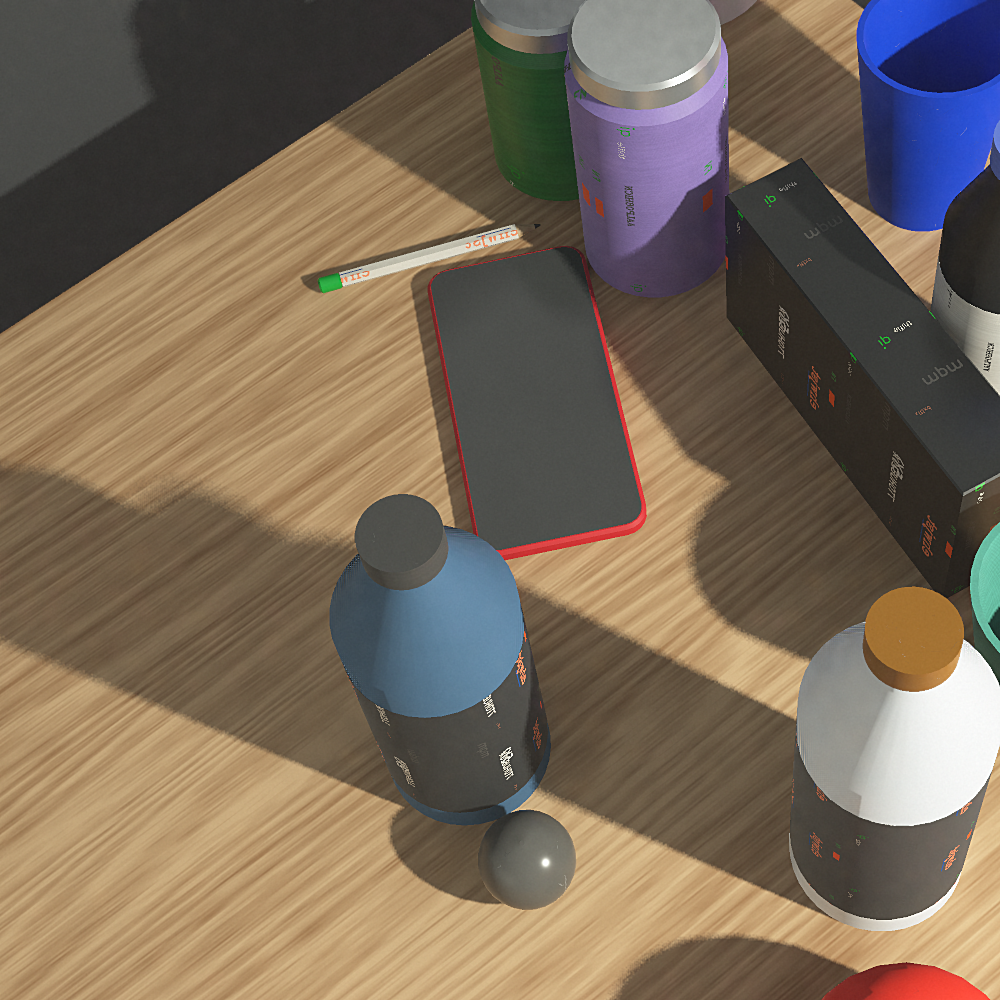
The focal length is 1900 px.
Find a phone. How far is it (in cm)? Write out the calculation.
Location: (535, 403)
Endpoints: (452, 419), (616, 385)
Apparent span = √((616 - 452)² + (419 - 385)²) = 167 px
Real span ≈ 7.7 cm
Depth = focal length × real span / apparent span = 1900 × 7.7 / 167 = 87.6 cm
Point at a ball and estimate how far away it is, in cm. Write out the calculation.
Location: (527, 859)
Endpoints: (527, 810), (527, 909)
Apparent span = 909 - 810 = 99 px
Real span ≈ 3.8 cm
Depth = focal length × real span / apparent span = 1900 × 3.8 / 99 = 72.9 cm
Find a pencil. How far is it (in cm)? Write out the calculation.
Location: (423, 257)
Endpoints: (319, 285), (539, 224)
Apparent span = √((539 - 319)² + (285 - 224)²) = 228 px
Real span ≈ 11.1 cm
Depth = focal length × real span / apparent span = 1900 × 11.1 / 228 = 92.5 cm
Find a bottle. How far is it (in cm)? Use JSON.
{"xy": [891, 762], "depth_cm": 61.1}
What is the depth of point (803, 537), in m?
0.827
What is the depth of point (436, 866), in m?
0.771
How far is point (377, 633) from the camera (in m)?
0.658
